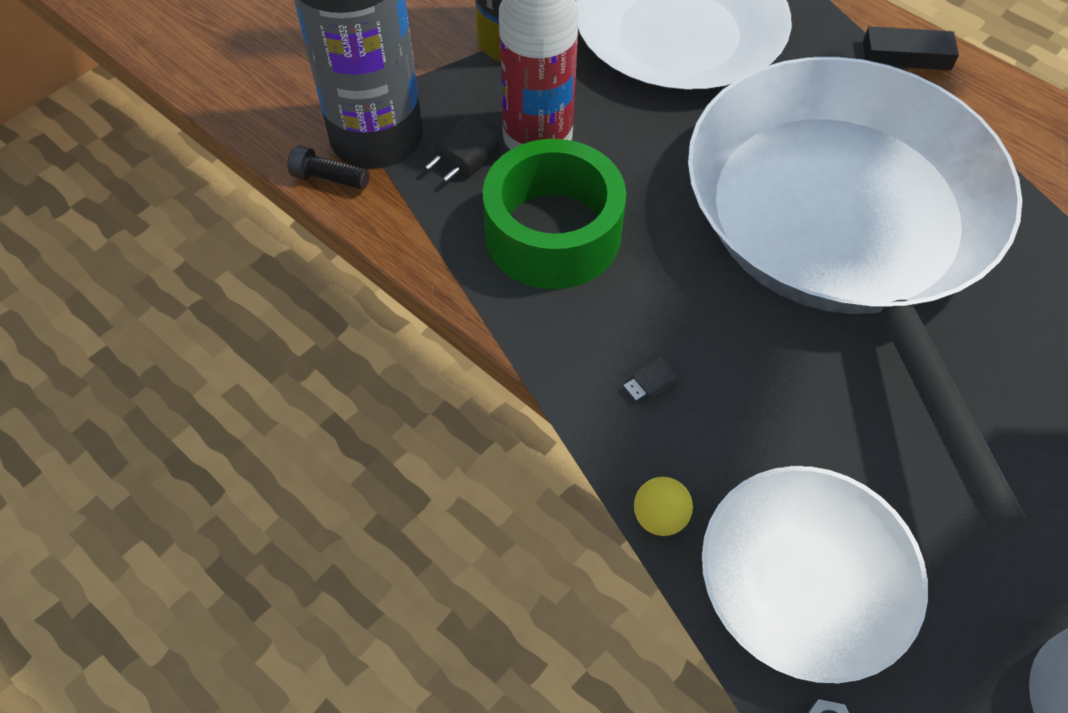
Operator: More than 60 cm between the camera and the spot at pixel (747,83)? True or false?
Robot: True
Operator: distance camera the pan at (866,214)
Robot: 73.8 cm
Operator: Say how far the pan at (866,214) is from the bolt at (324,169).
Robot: 41.6 cm
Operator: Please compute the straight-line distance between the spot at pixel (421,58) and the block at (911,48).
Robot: 41.6 cm
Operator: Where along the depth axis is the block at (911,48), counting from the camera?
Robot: 81.7 cm
